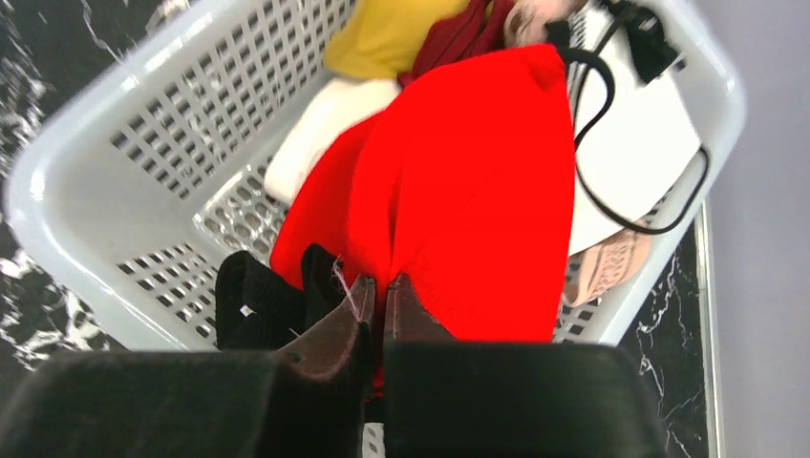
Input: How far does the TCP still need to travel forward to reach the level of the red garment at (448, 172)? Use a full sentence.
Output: The approach depth from the fingertips to the red garment at (448, 172) is about 0.018 meters.
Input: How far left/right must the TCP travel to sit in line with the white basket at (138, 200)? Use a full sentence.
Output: With respect to the gripper tips, the lateral displacement of the white basket at (138, 200) is 0.126 meters left.
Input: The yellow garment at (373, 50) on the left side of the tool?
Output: yes
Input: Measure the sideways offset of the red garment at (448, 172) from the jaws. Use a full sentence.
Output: I need to move sideways to line up with the red garment at (448, 172), and the move is 0.022 meters right.
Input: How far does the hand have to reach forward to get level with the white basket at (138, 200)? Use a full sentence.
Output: Along where the gripper points, the separation between its tips and the white basket at (138, 200) is 0.065 meters.
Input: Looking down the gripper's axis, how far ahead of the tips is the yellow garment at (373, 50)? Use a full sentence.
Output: Ignoring sideways offset, the yellow garment at (373, 50) is ahead of the fingertips along the gripper's axis by 0.179 meters.
